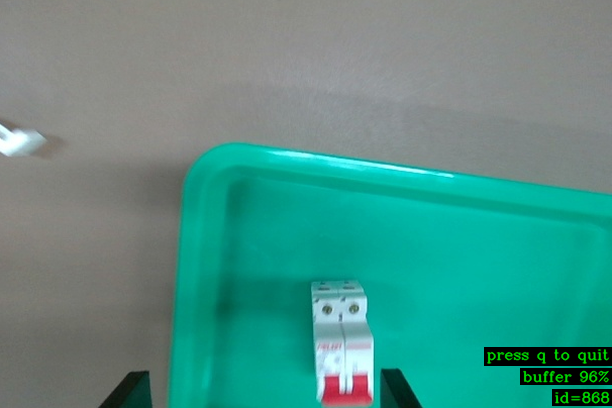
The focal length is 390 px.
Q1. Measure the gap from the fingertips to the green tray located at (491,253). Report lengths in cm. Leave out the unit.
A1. 20.8

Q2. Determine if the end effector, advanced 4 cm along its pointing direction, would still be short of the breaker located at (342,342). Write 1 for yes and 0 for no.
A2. 1

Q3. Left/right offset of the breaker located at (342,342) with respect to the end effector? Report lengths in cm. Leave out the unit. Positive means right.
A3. 4.4

